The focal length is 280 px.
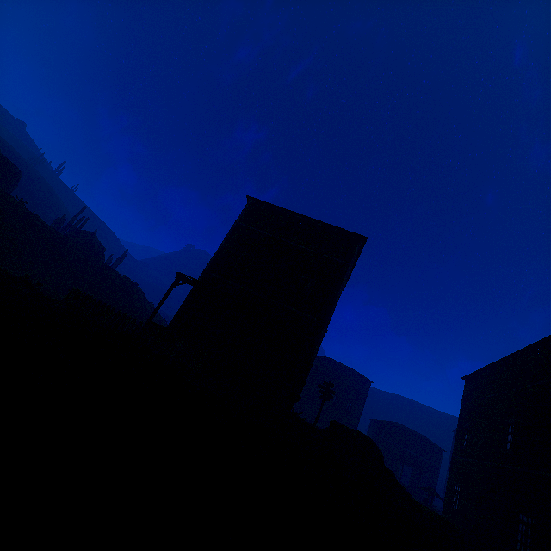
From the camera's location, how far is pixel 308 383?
133 feet

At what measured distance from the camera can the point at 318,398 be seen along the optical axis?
38.6m

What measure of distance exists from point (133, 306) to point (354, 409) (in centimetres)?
3183

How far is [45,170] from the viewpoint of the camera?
67.9 m

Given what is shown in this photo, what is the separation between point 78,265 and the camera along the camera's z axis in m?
27.5

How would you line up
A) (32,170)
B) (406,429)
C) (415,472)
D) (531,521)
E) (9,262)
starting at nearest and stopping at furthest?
(531,521) < (9,262) < (415,472) < (406,429) < (32,170)

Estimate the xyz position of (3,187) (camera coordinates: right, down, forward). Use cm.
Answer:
(-2918, -945, 2950)

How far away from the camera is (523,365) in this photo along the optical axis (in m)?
15.4

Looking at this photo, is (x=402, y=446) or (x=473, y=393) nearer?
(x=473, y=393)

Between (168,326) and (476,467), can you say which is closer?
(168,326)

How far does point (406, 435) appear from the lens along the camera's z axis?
3891cm

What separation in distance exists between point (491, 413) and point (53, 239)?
37.6m

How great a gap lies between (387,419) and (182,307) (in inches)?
3280

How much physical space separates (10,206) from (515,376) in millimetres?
38060

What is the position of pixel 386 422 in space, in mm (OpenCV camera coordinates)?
(15899, 21096, 39594)

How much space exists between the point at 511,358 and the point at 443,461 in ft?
193

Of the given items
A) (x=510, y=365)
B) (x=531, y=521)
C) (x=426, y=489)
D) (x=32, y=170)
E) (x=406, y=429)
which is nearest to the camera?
(x=531, y=521)

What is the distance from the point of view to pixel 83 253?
29797 mm

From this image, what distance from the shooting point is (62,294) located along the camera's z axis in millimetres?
23234

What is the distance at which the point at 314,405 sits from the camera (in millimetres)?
38250

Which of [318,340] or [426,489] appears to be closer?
[318,340]

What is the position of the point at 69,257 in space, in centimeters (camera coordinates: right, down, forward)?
(-2018, -173, 2697)

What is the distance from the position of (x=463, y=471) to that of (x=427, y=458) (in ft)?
79.9
